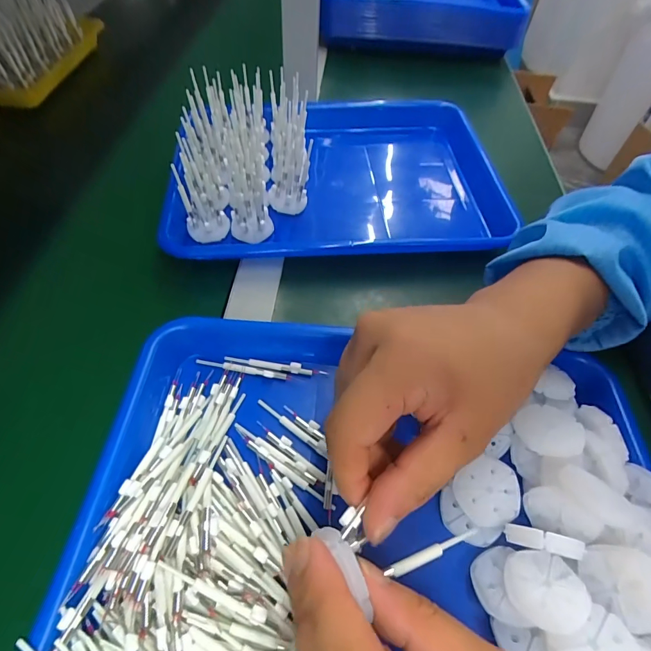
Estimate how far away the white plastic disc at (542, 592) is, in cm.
19.8
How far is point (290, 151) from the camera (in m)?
0.37
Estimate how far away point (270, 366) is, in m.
0.29
